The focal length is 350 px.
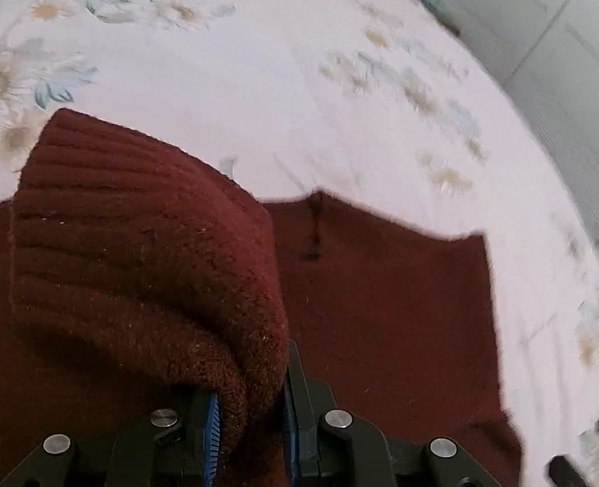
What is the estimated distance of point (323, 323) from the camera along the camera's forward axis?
0.742 ft

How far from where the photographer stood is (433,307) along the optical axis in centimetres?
26.3

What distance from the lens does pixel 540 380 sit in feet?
1.00

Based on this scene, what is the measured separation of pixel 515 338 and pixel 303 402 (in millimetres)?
336

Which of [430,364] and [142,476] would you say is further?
[430,364]

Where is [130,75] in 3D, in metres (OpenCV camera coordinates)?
(-0.160, -0.169, 0.286)

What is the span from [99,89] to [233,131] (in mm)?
136

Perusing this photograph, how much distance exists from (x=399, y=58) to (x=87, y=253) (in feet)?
2.00

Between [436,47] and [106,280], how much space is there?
0.85m

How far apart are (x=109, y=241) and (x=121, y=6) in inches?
18.62

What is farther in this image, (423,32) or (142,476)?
(423,32)

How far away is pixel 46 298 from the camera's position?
7.4 centimetres

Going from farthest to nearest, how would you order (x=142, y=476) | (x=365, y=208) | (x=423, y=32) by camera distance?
1. (x=423, y=32)
2. (x=365, y=208)
3. (x=142, y=476)

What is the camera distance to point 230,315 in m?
0.08

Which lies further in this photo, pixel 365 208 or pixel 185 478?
pixel 365 208

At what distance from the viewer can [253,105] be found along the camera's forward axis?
0.32 metres

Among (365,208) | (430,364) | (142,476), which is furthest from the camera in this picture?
(365,208)

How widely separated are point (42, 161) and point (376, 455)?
11.9 cm

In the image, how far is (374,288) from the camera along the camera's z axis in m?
0.25

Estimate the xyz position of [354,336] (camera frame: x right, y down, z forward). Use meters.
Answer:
(0.038, 0.062, 0.230)

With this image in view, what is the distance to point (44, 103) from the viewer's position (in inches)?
9.22

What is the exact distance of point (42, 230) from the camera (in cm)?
7.7

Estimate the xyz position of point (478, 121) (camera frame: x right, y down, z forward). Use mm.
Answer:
(321, -216, 533)
